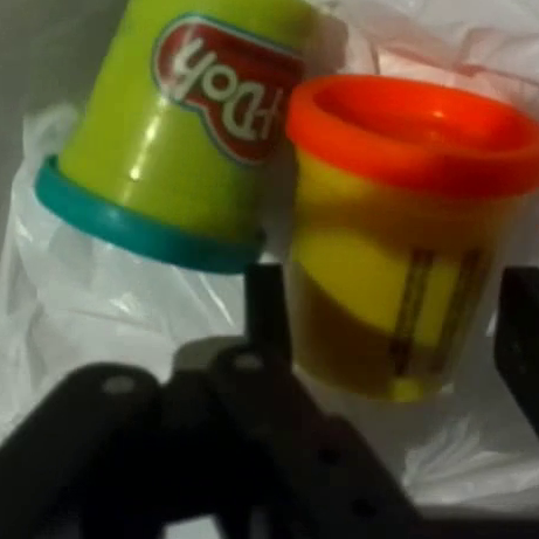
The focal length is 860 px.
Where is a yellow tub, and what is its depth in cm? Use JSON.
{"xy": [388, 255], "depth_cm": 15.4}
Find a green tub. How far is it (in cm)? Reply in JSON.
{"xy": [166, 116], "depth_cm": 16.1}
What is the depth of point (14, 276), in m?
0.21
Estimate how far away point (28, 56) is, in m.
0.19
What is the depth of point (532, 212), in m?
0.19
